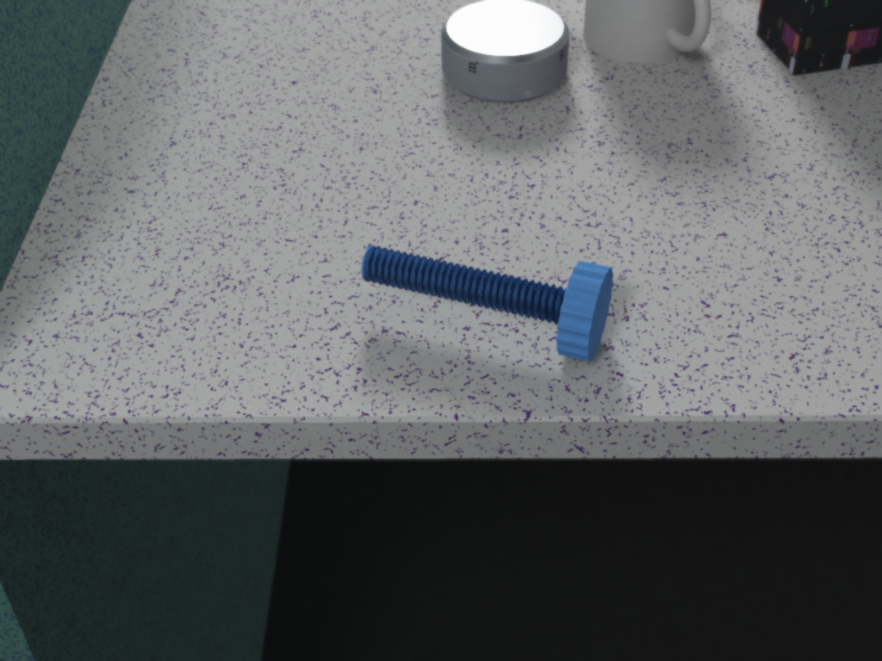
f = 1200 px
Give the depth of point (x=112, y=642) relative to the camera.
0.850 m.

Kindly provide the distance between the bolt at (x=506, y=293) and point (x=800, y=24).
0.330 m.

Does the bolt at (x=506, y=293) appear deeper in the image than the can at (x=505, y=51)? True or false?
False.

